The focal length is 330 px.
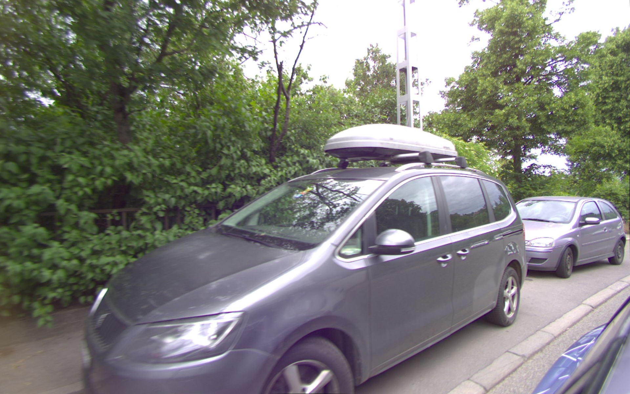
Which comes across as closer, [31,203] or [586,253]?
[31,203]

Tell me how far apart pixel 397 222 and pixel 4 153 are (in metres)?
4.10

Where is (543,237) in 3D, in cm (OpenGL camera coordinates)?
(411, -75, -576)

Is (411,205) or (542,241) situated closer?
(411,205)

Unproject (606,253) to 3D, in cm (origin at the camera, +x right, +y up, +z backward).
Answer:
(598, -118, -659)

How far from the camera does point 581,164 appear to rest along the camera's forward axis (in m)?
32.4

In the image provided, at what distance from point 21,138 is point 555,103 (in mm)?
16450

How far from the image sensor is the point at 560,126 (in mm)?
12934

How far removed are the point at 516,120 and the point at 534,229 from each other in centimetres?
898

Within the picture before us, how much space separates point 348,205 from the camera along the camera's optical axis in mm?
2298

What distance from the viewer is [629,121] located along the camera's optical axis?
857 inches

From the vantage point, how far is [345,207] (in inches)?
90.0

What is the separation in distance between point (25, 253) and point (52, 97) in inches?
117

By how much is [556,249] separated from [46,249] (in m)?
7.08

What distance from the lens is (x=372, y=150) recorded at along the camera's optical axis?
10.6 feet

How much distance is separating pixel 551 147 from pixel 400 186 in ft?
59.9

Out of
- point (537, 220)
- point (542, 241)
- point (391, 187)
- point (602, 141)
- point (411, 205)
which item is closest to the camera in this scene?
point (391, 187)

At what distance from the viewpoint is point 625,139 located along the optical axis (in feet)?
71.3

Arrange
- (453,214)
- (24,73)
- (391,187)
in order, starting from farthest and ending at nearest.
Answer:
(24,73) → (453,214) → (391,187)

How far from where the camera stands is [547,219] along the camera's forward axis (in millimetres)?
6425

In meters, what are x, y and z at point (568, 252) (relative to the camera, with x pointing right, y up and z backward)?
(4.46, -0.98, -5.63)

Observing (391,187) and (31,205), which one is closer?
(391,187)

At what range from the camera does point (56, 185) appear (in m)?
3.19
